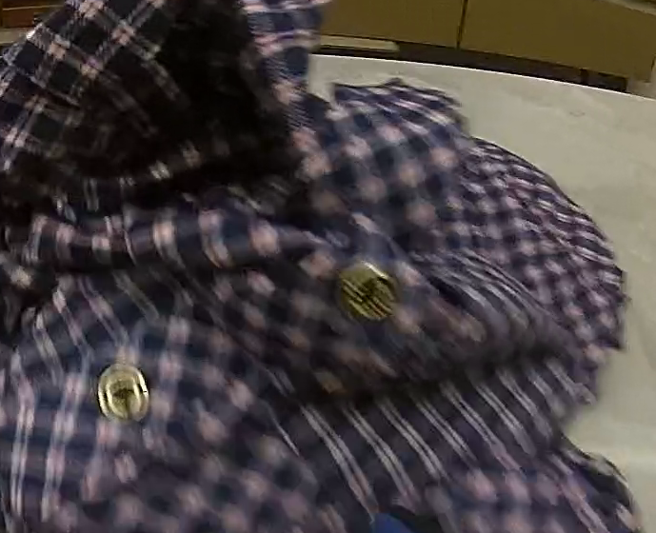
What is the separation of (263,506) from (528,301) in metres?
0.10

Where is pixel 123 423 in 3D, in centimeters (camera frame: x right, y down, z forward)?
(-4.9, 3.8, 16.5)

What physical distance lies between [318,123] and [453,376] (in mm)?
87

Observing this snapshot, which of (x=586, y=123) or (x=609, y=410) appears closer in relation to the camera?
(x=609, y=410)

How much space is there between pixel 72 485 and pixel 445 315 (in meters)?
0.10

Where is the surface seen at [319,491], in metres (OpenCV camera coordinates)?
(-0.001, 0.057, 0.175)

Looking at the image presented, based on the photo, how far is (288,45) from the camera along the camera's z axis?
0.16 m

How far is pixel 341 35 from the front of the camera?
1511 mm

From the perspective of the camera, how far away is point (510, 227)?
0.28 m

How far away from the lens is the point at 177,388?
16.9 centimetres

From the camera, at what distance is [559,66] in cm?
169.9

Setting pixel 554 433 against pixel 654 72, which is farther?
pixel 654 72

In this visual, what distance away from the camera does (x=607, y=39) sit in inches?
63.62

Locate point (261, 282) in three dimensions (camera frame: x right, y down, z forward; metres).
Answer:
(-0.015, 0.003, 0.157)

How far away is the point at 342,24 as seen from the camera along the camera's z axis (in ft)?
4.92

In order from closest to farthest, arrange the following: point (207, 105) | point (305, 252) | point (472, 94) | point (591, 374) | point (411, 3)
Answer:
point (305, 252), point (207, 105), point (591, 374), point (472, 94), point (411, 3)

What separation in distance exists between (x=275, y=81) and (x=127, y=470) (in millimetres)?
98

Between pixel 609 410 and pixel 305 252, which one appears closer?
pixel 305 252

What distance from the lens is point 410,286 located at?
0.16m

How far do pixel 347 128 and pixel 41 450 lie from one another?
0.11 m

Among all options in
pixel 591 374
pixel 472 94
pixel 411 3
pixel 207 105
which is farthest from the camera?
pixel 411 3

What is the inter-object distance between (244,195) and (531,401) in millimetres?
112

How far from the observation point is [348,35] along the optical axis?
151.5 cm
